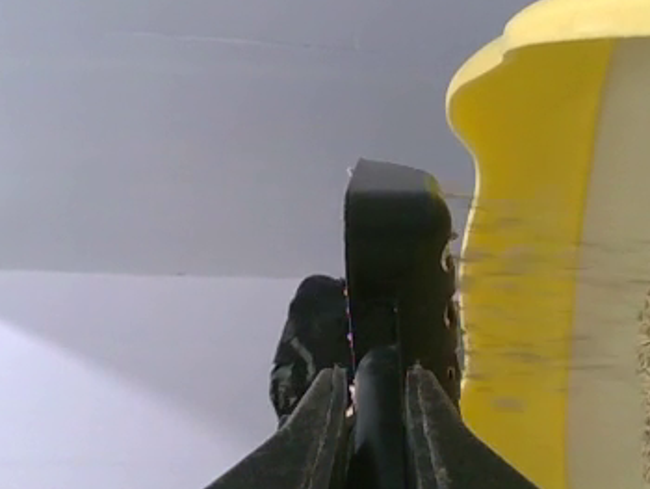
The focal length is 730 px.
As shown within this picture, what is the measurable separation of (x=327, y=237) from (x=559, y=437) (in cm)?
62.9

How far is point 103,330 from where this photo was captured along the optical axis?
1079mm

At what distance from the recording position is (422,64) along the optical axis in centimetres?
76.1

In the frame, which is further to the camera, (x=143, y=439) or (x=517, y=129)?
(x=143, y=439)

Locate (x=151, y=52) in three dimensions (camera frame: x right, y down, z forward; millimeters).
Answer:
(-179, -198, 792)

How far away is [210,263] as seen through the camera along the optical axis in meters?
1.09

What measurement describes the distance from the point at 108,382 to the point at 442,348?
3.013 ft

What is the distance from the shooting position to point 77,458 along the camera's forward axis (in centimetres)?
96.4

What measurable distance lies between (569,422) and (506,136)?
0.567ft

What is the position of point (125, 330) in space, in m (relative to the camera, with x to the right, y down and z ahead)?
(-0.287, 0.125, 1.075)

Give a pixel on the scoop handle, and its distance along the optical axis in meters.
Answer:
(387, 400), 0.134 meters

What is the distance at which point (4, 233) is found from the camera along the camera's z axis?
3.569ft

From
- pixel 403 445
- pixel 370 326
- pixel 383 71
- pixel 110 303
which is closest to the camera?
pixel 403 445

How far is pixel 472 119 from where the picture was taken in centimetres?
35.1

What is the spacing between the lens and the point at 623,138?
37.2 cm

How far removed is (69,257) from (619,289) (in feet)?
2.97

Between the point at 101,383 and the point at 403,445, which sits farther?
the point at 101,383

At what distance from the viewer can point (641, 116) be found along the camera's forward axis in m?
0.36
